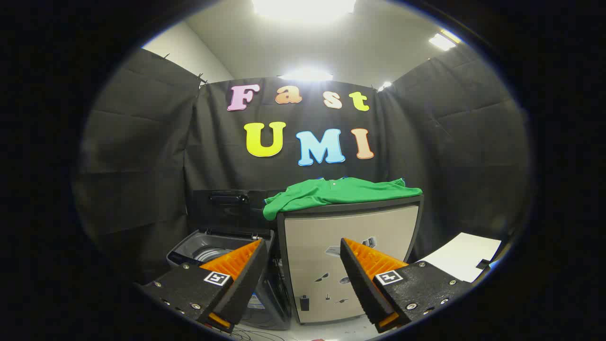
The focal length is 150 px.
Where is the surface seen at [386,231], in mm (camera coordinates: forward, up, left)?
(324, -155, -195)

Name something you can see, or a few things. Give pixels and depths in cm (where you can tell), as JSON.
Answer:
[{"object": "green garment", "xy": [338, 193]}, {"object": "washing machine", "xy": [213, 253], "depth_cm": 50.2}, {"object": "white sheet", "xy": [461, 260]}, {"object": "small beige cabinet", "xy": [316, 262], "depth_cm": 33.4}]

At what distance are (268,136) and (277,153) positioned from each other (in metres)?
0.170

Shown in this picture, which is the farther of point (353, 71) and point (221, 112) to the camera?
point (353, 71)

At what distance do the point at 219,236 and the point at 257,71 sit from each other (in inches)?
119.26

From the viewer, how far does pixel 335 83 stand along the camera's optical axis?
1.256 metres

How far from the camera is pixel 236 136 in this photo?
105.5 cm

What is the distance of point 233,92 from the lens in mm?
1065

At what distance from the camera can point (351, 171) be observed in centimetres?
114.5

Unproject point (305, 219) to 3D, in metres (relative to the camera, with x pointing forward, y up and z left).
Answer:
(0.317, -0.103, 0.005)

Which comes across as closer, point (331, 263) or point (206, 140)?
point (331, 263)

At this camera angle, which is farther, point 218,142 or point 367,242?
point 218,142

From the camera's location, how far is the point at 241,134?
106.9 cm

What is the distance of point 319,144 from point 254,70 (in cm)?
242.4

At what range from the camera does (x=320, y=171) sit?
44.87 inches

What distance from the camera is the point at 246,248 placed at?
124 millimetres

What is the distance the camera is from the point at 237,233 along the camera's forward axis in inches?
22.78

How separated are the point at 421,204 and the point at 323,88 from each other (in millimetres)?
1385
